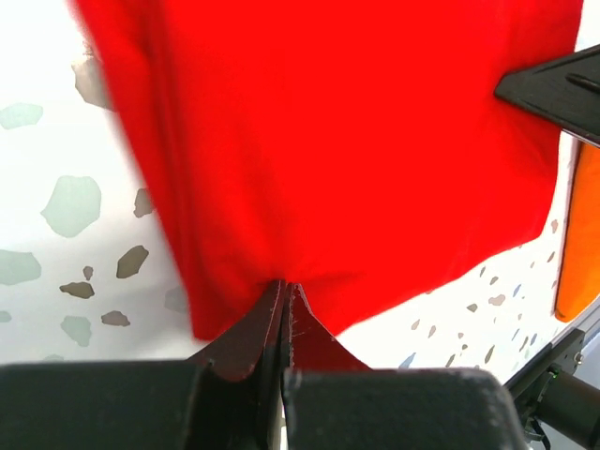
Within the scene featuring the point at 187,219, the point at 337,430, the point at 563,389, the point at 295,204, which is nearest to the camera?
the point at 337,430

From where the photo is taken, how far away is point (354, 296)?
0.189 metres

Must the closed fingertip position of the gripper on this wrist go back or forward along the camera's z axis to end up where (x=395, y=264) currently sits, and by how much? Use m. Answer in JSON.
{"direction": "forward", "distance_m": 0.050}

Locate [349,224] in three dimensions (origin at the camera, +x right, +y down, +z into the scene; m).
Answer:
(0.020, -0.002, 0.174)

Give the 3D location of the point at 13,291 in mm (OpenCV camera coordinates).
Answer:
(-93, 20, 115)

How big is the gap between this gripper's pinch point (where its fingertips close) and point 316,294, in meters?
0.029

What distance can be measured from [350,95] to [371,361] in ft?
0.543

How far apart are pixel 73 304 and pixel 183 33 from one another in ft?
0.321

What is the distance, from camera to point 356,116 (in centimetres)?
16.1

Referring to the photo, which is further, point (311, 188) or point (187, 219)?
point (311, 188)

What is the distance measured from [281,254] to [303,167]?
0.037 m

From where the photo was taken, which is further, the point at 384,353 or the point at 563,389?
the point at 563,389

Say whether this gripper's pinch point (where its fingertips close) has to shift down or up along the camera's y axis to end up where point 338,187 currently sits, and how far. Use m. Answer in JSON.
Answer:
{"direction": "up", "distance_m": 0.043}

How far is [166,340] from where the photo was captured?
0.150 m

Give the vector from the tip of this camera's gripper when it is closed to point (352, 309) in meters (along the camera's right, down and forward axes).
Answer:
(0.032, 0.018, 0.042)

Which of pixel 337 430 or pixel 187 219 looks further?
pixel 187 219

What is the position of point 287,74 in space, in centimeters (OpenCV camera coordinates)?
(-0.7, -5.8, 13.7)

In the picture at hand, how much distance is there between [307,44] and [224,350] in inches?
4.49

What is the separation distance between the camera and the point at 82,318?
129mm

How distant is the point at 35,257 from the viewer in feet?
0.380

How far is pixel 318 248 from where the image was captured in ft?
0.536

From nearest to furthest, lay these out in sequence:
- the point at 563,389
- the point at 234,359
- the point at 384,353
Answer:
1. the point at 234,359
2. the point at 384,353
3. the point at 563,389

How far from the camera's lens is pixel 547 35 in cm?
20.6

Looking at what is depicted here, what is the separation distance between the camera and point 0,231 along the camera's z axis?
109 mm

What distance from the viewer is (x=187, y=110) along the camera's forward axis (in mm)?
119

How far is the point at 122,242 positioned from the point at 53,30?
0.221 ft

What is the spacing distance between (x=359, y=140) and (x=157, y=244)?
0.318ft
